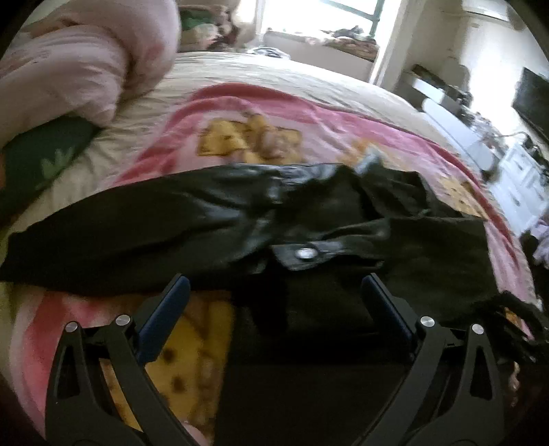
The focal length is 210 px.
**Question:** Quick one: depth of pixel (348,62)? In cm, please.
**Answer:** around 205.6cm

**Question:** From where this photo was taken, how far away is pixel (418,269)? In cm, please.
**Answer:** around 21.0cm

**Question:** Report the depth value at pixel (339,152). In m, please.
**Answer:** around 0.410m

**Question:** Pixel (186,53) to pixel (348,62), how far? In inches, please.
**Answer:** around 78.8in

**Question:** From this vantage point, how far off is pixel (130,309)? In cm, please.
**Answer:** around 15.6cm

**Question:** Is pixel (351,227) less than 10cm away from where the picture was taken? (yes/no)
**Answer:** no

